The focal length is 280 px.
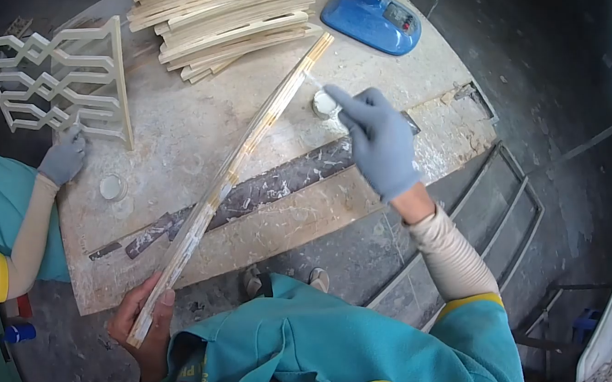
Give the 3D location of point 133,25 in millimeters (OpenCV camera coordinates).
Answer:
(-301, -307, 377)

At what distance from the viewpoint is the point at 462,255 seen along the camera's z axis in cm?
31.8

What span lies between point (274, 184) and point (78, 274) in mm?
534

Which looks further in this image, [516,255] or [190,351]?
[516,255]

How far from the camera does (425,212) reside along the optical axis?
12.09 inches

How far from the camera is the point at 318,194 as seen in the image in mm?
603

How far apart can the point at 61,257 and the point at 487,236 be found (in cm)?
207.7

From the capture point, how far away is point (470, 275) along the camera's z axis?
1.023 feet

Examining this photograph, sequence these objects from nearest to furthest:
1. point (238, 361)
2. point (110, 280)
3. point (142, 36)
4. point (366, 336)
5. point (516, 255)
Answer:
point (238, 361) → point (366, 336) → point (110, 280) → point (142, 36) → point (516, 255)

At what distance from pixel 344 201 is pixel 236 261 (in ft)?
0.834

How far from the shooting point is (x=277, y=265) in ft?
4.478

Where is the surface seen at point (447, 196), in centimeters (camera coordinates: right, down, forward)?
(84.7, 3.7, 153.2)

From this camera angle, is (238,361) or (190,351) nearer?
(238,361)

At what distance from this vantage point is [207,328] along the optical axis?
10.56 inches

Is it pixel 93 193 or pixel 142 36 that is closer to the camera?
pixel 93 193

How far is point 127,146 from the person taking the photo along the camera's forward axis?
559 mm

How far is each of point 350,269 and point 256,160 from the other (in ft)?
3.225

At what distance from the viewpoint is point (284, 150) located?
2.037 feet

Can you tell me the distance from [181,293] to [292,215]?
1040 mm

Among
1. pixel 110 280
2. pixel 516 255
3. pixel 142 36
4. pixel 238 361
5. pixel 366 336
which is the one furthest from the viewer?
pixel 516 255

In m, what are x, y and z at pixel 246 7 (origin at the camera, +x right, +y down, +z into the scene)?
(-0.102, -0.357, 0.455)

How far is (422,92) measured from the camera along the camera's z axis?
69.9 centimetres

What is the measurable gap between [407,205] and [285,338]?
0.192 metres
